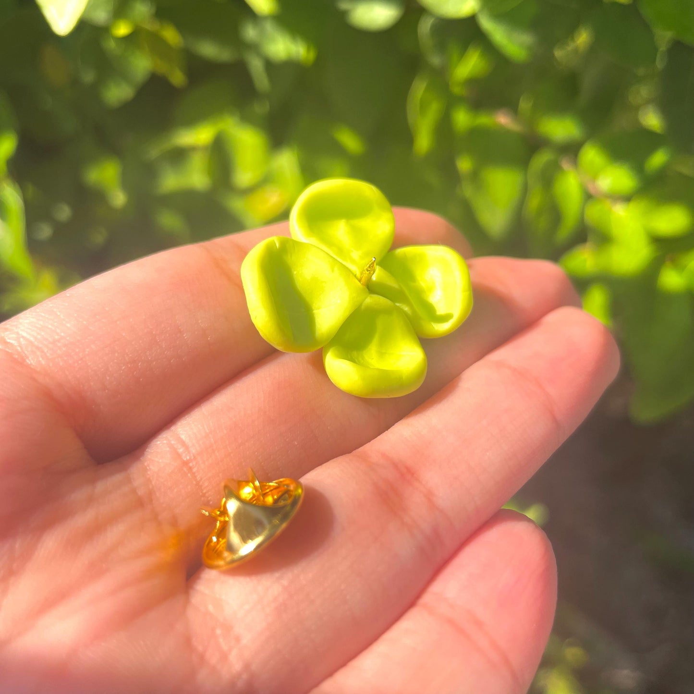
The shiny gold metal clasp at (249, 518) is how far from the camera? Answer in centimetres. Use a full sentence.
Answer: The shiny gold metal clasp at (249, 518) sits 11.4 centimetres from the camera.
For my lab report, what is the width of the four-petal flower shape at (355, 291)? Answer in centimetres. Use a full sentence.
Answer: The width across the four-petal flower shape at (355, 291) works out to 2.6 centimetres.
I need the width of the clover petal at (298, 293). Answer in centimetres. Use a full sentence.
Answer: To fit around the clover petal at (298, 293), the fingers should spread 1.5 centimetres.
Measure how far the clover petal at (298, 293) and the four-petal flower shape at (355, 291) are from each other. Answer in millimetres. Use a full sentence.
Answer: As the crow flies, the clover petal at (298, 293) to the four-petal flower shape at (355, 291) is 8 millimetres.
